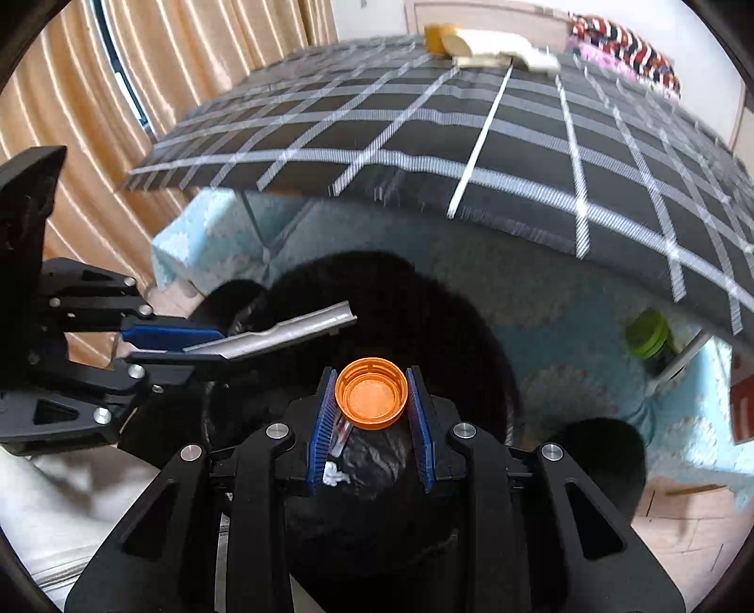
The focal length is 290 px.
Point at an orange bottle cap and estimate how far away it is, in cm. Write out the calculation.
Location: (370, 388)
Opposite edges: (371, 357), (371, 429)
Apparent span = 429 - 357 = 72 px
Physical span ≈ 3.0 cm
Depth = focal length × physical span / apparent span = 290 × 3.0 / 72 = 12.1 cm
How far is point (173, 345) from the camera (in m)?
0.128
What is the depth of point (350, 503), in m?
0.260
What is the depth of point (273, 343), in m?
0.139
